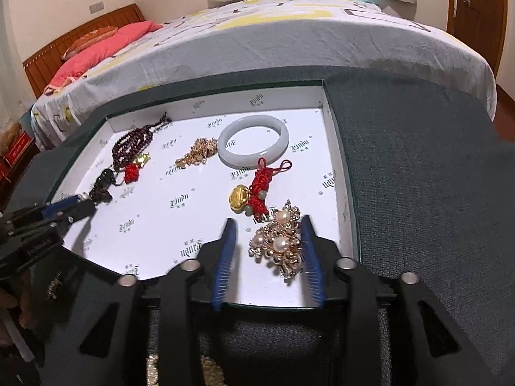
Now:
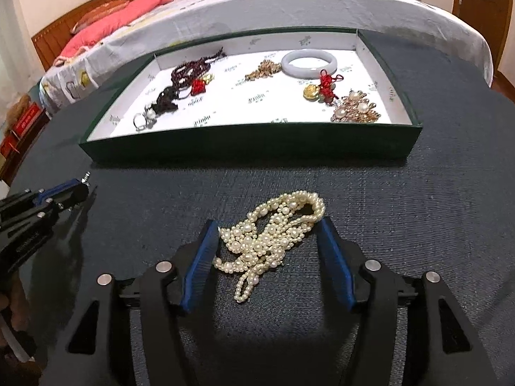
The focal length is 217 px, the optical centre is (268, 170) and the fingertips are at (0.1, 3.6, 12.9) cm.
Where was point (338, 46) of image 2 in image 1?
[299, 104]
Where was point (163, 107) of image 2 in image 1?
[99, 197]
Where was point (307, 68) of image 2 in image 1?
[243, 154]
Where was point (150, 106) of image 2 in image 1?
[91, 192]
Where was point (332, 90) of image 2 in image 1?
[260, 202]
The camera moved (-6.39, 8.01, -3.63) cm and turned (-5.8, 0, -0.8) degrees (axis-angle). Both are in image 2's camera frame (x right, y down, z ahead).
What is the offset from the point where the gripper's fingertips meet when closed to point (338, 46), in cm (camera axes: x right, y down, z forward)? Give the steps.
Same point in image 1: (299, 104)
Lens distortion: too large to triangulate
Depth ≈ 25.9 cm
Right of the camera ≈ 9.9 cm
Down from the camera ≈ -17.5 cm
From the fingertips = (right, down, depth) − fingertips = (9.9, -17.5, 25.9) − (0.1, 3.6, 12.9) = (9.8, -21.1, 13.0) cm
Between the fingers? no
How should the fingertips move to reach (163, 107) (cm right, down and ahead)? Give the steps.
Same point in image 1: (99, 197)
Lens distortion: too large to triangulate
Depth ≈ 22.1 cm
Right of the camera ≈ -12.1 cm
Down from the camera ≈ -7.2 cm
From the fingertips = (right, down, depth) − fingertips = (-12.1, -7.2, 22.1) − (0.1, 3.6, 12.9) = (-12.2, -10.8, 9.2) cm
Between the fingers? no
